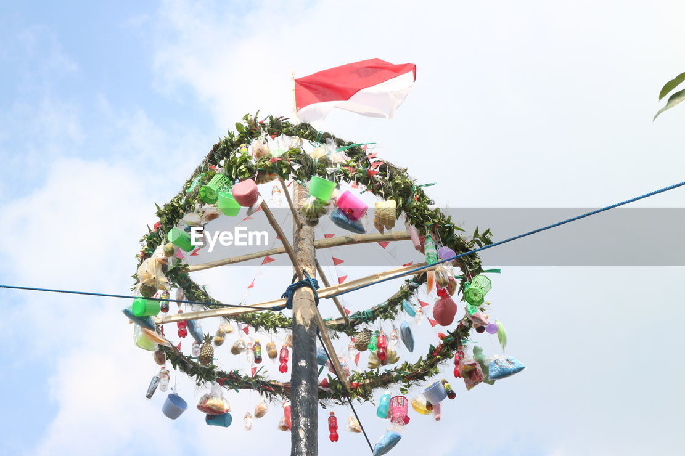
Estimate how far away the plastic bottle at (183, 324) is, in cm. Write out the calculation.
Endpoints: (181, 310), (182, 338)
Real size ≈ 36.7 cm
Apparent size = sqrt((182 - 181)^2 + (338 - 310)^2) = 28 px
Focal length ≈ 710 px
Distance from the camera = focal length * real size / apparent size = 710 * 36.7 / 28 = 930.6 cm
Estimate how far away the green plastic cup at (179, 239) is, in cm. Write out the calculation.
Endpoints: (168, 231), (195, 247)
Real size ≈ 35.5 cm
Apparent size = sqrt((195 - 168)^2 + (247 - 231)^2) = 31 px
Distance from the camera = focal length * real size / apparent size = 710 * 35.5 / 31 = 813.1 cm
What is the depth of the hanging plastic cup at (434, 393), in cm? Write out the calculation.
Endpoints: (426, 399), (444, 388)
Real size ≈ 26.0 cm
Apparent size = sqrt((444 - 426)^2 + (399 - 388)^2) = 21 px
Distance from the camera = focal length * real size / apparent size = 710 * 26.0 / 21 = 879.0 cm
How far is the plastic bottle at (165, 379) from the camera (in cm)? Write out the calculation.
Endpoints: (164, 367), (164, 392)
Real size ≈ 32.2 cm
Apparent size = 392 - 367 = 25 px
Distance from the camera = focal length * real size / apparent size = 710 * 32.2 / 25 = 914.5 cm
